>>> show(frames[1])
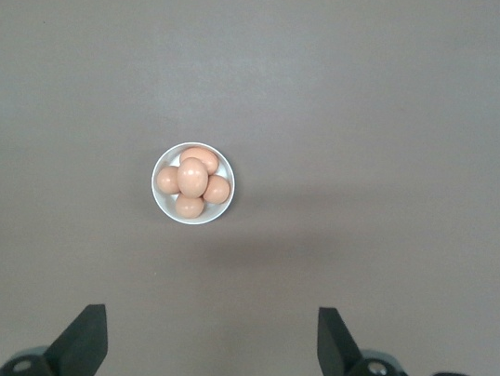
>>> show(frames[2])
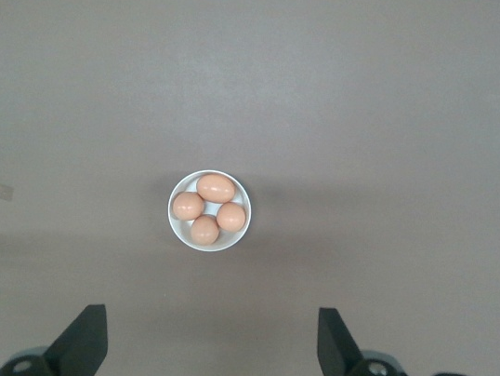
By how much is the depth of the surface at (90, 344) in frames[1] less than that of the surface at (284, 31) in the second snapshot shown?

0.39 meters.

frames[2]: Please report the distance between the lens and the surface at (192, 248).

~0.57 meters.

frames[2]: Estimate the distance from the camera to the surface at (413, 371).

~0.61 meters.

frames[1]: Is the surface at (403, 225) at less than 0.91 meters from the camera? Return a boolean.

True

